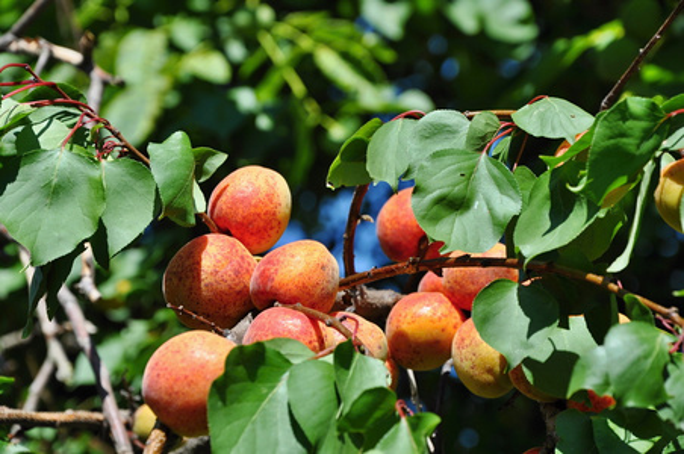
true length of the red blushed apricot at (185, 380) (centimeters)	4.6
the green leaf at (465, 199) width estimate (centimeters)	4.7
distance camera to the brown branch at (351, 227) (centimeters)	66.3
